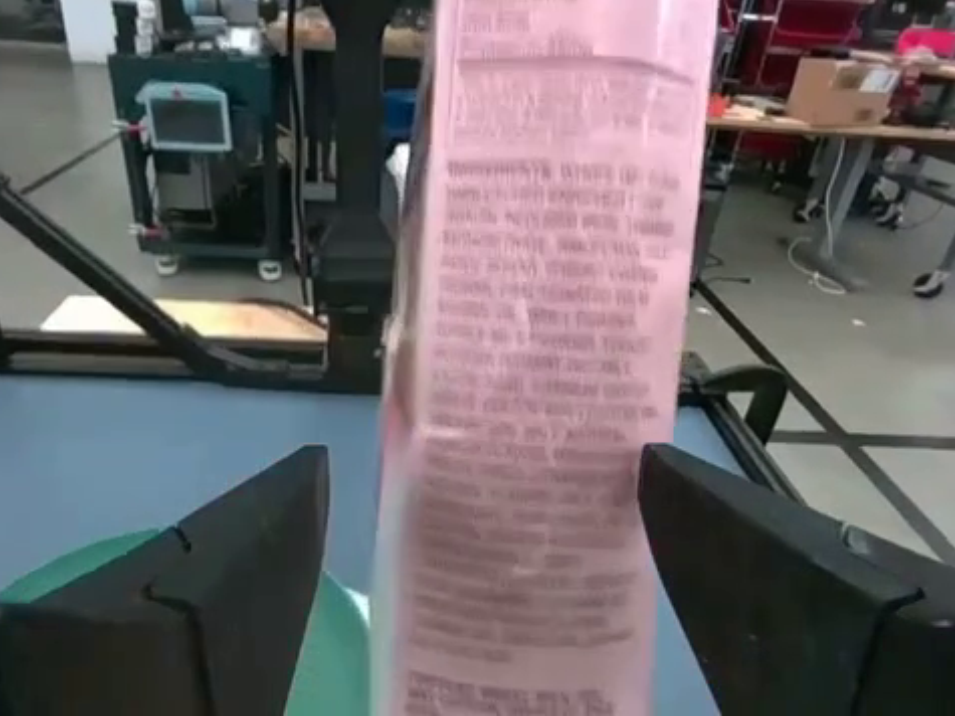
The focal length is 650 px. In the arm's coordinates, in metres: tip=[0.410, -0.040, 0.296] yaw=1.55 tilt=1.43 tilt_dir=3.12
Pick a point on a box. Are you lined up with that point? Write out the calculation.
Box: pixel (537, 354)
Where the gripper would land if it went straight down: (469, 538)
Gap right in the picture ≈ 0.010 m
Gap up in the picture ≈ 0.014 m
Picture right, in the arm's axes = (cos(yaw), sin(yaw)) = (cos(1.55), sin(1.55)) = (0.021, 1.000)
Picture up, in the arm's axes = (-sin(yaw), cos(yaw)) = (-1.000, 0.021)
Move = gap right × picture right + gap up × picture up = 0.010 × (0.021, 1.000) + 0.014 × (-1.000, 0.021) = (-0.014, 0.010) m
New position = tip + move = (0.410, -0.040) + (-0.014, 0.010) = (0.396, -0.030) m
Distance to move = √((-0.014)² + 0.010²) = 0.017 m
Lined up (within 0.02 m)? 0.017 < 0.02, so yes
